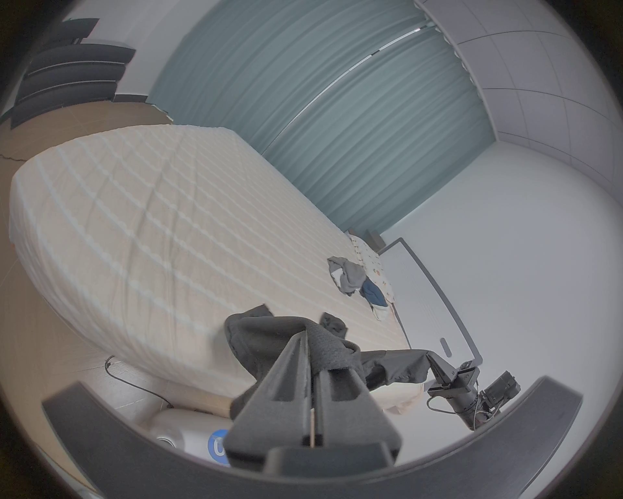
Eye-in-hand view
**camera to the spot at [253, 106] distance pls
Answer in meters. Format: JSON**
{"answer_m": 1.237}

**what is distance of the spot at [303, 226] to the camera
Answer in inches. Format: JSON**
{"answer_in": 38.5}

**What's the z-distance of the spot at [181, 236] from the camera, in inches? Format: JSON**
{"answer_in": 13.5}

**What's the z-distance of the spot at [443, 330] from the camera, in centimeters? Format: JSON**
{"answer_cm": 94.4}

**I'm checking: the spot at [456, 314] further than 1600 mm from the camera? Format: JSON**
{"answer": false}

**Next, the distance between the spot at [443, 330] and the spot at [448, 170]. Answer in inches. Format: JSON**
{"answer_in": 72.2}

